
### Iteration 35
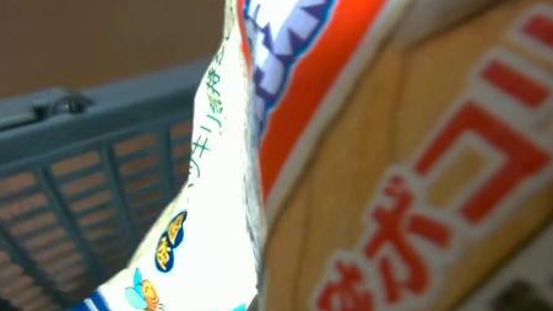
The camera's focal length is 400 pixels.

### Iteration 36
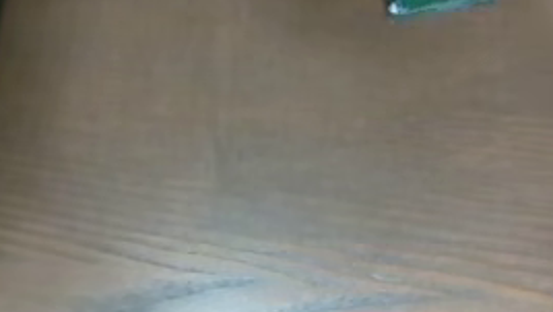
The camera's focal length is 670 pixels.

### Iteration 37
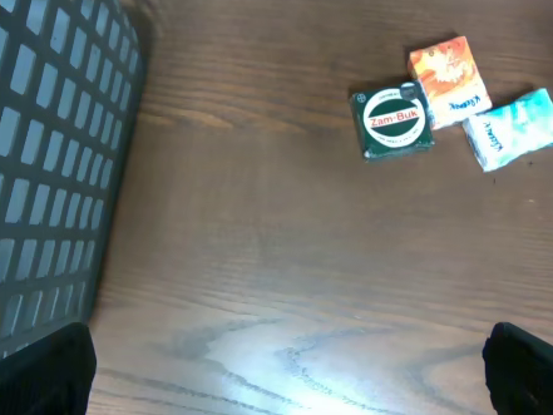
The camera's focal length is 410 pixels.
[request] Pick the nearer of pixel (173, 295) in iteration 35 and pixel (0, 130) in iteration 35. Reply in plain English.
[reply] Between pixel (0, 130) in iteration 35 and pixel (173, 295) in iteration 35, the nearer to the camera turns out to be pixel (173, 295) in iteration 35.
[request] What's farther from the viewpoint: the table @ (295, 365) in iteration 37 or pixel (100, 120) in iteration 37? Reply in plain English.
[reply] Depth comparison of the table @ (295, 365) in iteration 37 and pixel (100, 120) in iteration 37: the farther is the table @ (295, 365) in iteration 37.

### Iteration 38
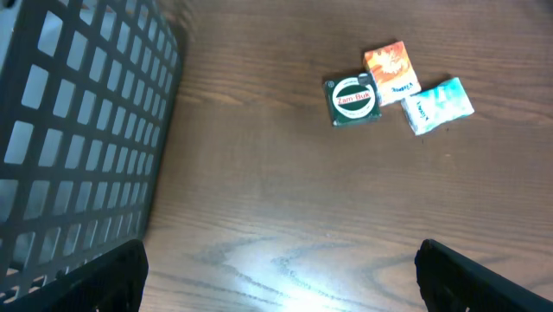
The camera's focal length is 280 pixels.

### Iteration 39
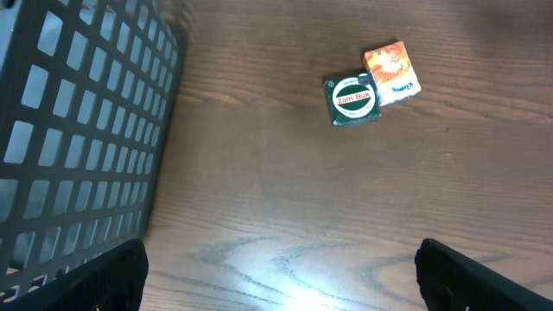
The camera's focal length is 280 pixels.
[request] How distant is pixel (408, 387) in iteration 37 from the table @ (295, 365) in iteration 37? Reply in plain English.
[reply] Measured point to point, the table @ (295, 365) in iteration 37 and pixel (408, 387) in iteration 37 are 10.4 cm apart.
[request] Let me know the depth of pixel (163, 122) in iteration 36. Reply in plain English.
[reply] The distance between the lens and pixel (163, 122) in iteration 36 is 39.3 cm.
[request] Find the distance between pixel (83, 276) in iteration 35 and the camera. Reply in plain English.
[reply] From where the picture was taken, pixel (83, 276) in iteration 35 is about 34.7 cm away.
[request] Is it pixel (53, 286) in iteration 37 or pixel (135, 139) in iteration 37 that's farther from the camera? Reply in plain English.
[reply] Of pixel (53, 286) in iteration 37 and pixel (135, 139) in iteration 37, the camera is farther from pixel (135, 139) in iteration 37.
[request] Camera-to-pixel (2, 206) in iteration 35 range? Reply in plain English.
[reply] The camera is separated from pixel (2, 206) in iteration 35 by 24.8 cm.
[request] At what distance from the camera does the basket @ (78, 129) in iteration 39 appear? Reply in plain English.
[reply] The estimated depth of the basket @ (78, 129) in iteration 39 from the camera is 21.1 cm.
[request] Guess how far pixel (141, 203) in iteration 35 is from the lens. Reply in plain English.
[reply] From the lens, pixel (141, 203) in iteration 35 is about 31.7 cm away.
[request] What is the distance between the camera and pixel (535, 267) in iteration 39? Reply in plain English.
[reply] Along the camera's viewing axis, pixel (535, 267) in iteration 39 is 35.4 cm out.
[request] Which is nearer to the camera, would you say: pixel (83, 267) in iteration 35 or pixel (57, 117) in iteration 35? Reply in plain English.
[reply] When pixel (83, 267) in iteration 35 and pixel (57, 117) in iteration 35 are compared by distance to the camera, the closer is pixel (57, 117) in iteration 35.
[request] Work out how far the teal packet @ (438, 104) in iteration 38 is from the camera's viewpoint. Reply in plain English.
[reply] Measured from the camera, the teal packet @ (438, 104) in iteration 38 is 35.4 cm away.
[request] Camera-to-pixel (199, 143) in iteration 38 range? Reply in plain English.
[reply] Seen from the camera, pixel (199, 143) in iteration 38 lies at a depth of 40.3 cm.
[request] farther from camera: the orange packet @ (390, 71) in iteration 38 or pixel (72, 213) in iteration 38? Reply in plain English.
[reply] Between pixel (72, 213) in iteration 38 and the orange packet @ (390, 71) in iteration 38, the one that lies farther from the camera is the orange packet @ (390, 71) in iteration 38.
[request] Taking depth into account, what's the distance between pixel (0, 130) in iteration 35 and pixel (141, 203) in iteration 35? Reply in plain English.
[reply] The vector from pixel (0, 130) in iteration 35 to pixel (141, 203) in iteration 35 has a length of 11.9 cm.
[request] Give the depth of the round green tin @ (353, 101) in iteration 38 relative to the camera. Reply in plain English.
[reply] The camera is separated from the round green tin @ (353, 101) in iteration 38 by 37.1 cm.
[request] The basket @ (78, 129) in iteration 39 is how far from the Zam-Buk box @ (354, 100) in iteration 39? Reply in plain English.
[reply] Measured point to point, the Zam-Buk box @ (354, 100) in iteration 39 and the basket @ (78, 129) in iteration 39 are 30.3 cm apart.
